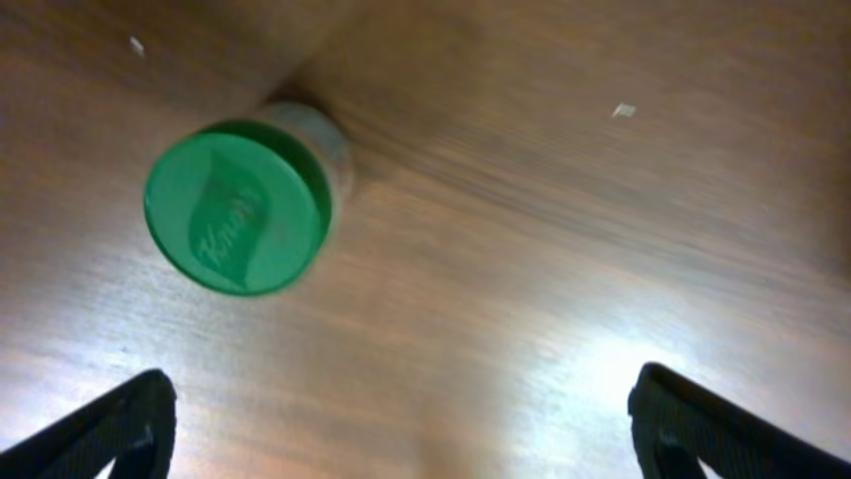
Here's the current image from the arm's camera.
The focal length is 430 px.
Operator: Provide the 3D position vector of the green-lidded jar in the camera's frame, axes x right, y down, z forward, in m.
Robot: (-0.064, -0.019, 0.156)
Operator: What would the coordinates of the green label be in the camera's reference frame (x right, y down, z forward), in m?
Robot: (-0.074, -0.007, 0.160)
